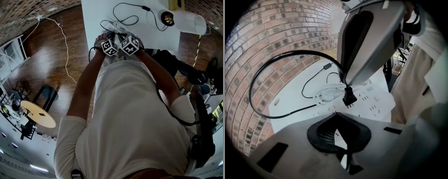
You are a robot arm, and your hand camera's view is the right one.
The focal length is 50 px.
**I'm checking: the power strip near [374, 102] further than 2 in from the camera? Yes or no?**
yes

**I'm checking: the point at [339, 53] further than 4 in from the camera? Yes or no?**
no

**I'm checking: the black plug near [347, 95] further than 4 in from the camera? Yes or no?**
no

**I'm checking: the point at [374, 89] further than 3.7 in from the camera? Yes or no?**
yes

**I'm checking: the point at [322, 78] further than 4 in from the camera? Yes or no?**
yes

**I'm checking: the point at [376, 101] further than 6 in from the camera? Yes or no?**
no

